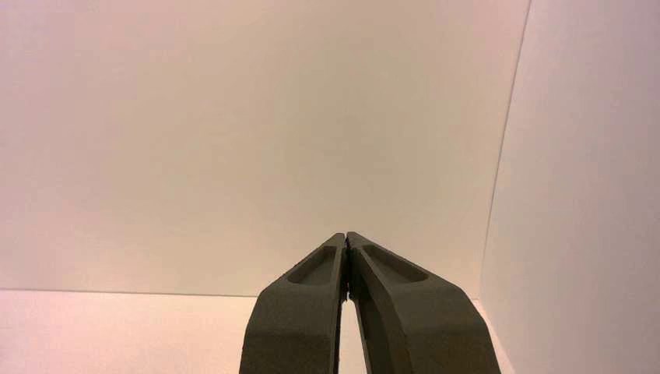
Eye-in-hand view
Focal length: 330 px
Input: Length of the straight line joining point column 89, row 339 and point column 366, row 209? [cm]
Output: Roughly 55.0 centimeters.
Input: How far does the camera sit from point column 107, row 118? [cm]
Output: Estimated at 56.7 centimeters.
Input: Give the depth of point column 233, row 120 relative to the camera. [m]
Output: Its depth is about 0.553 meters.
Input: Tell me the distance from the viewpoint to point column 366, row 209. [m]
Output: I'd estimate 0.598 meters.
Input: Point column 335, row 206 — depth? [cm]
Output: Estimated at 60.0 centimeters.
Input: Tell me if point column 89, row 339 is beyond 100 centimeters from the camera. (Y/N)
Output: N
